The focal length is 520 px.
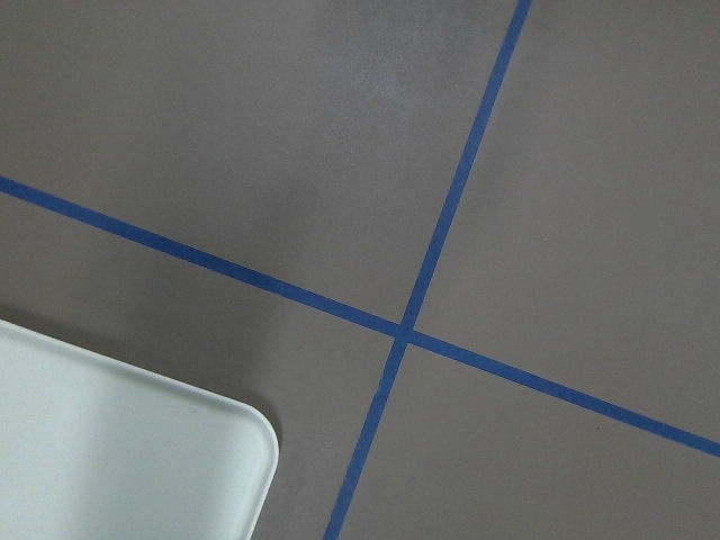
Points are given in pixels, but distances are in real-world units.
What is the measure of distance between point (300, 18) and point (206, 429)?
299mm

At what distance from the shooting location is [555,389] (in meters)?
0.39

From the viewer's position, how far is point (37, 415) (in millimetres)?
338

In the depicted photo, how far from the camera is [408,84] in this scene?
386mm

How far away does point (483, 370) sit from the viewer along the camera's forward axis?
1.251 ft

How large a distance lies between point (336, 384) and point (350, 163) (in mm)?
159

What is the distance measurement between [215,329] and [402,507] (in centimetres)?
18.3

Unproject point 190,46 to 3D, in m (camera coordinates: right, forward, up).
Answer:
(-0.120, 0.367, 0.157)

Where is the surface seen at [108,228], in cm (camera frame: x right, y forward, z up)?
(-17.1, 35.3, 2.7)

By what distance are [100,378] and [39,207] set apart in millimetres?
122

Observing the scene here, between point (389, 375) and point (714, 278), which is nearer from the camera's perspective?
point (389, 375)

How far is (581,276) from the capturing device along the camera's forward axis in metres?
0.40

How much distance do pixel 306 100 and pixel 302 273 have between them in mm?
125

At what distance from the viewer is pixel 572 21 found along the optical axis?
406 millimetres

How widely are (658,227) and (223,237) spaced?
33.1cm

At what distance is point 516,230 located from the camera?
39.0cm

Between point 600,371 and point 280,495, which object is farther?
point 600,371

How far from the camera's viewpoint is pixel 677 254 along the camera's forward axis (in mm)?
406

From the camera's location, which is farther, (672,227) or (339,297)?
(672,227)

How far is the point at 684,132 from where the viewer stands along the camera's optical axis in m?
0.41

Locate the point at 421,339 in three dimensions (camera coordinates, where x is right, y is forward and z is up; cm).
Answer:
(4.4, 37.7, -5.2)
